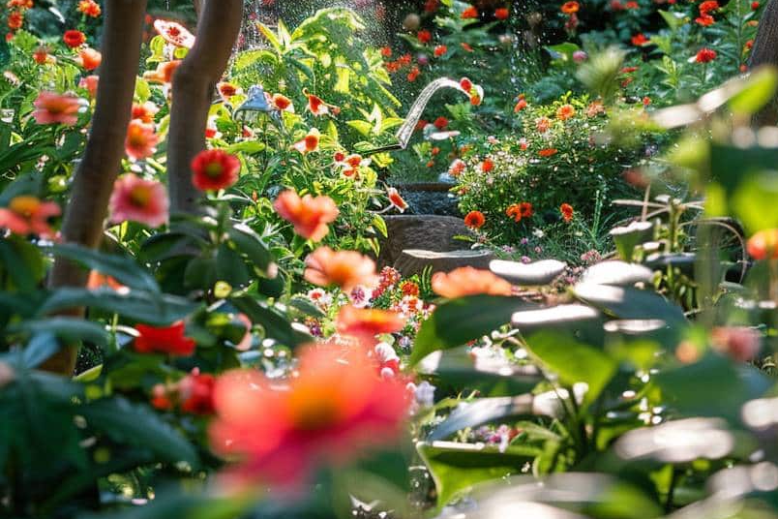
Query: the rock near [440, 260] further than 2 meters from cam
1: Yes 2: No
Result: 1
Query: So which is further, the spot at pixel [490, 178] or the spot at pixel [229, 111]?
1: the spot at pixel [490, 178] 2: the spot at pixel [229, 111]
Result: 1
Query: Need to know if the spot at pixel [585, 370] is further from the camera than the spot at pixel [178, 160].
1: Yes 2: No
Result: 2
